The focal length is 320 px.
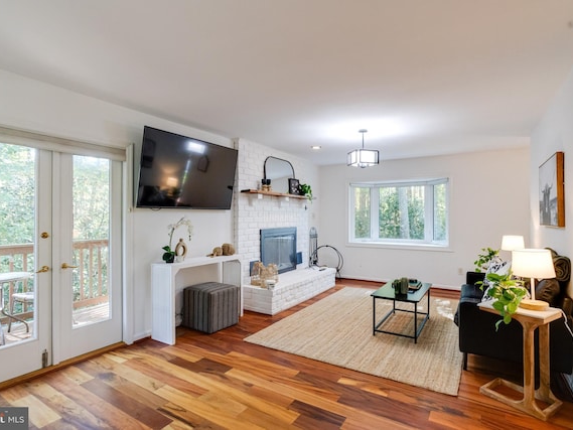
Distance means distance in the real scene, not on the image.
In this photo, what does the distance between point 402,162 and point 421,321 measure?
3288 mm

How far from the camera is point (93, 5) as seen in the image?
1.64 m

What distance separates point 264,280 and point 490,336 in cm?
271

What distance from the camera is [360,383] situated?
2557mm

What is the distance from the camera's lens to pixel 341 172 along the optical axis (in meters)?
6.85

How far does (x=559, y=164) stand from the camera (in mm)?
2721

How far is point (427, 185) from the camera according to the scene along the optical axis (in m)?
6.20

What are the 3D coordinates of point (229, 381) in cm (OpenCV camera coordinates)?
(-46, 132, 256)

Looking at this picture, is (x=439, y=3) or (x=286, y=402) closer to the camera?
(x=439, y=3)

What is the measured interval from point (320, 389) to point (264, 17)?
2.53 meters

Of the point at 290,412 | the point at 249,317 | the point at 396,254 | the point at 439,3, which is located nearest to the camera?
the point at 439,3

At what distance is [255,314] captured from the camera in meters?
4.29

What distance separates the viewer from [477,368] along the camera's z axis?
280 centimetres

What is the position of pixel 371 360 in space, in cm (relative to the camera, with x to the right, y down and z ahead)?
(76, 131, 294)

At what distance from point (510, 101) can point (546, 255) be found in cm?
164

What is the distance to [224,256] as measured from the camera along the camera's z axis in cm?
405

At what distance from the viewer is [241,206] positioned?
182 inches

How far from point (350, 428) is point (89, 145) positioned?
313cm

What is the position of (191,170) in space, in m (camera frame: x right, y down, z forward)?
(-1.09, -0.51, 3.68)

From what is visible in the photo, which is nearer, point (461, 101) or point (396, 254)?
point (461, 101)

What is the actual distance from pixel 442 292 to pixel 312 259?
7.98ft

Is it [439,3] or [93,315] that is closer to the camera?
[439,3]

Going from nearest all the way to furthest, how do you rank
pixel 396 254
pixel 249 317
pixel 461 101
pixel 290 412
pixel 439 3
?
pixel 439 3
pixel 290 412
pixel 461 101
pixel 249 317
pixel 396 254
